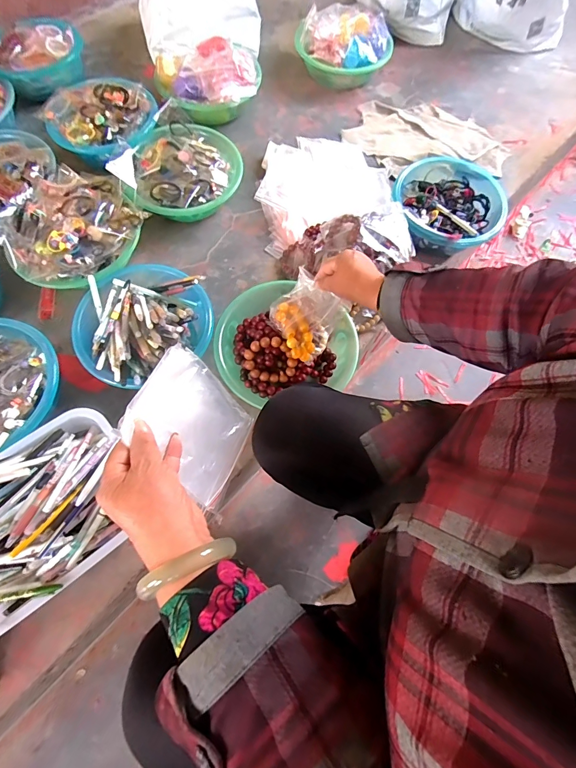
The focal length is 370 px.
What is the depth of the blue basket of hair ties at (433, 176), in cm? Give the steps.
Edge pixels: (393, 198), (507, 198)
Physical size ~ 24.1 cm
Size in pixels = 507 - 393 = 114 px
Depth = focal length * physical size / size in pixels = 370 * 24.1 / 114 = 78.2 cm
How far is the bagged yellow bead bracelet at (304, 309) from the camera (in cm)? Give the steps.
Edge pixels: (336, 295), (290, 356)
Physical size ~ 12.4 cm
Size in pixels = sqrt((336 - 290)**2 + (356 - 295)**2) = 76 px
Depth = focal length * physical size / size in pixels = 370 * 12.4 / 76 = 60.4 cm
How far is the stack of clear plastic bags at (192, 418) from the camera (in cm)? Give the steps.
Edge pixels: (143, 384), (236, 464)
Physical size ~ 12.9 cm
Size in pixels = sqrt((236 - 143)**2 + (464 - 384)**2) = 123 px
Depth = focal length * physical size / size in pixels = 370 * 12.9 / 123 = 38.8 cm
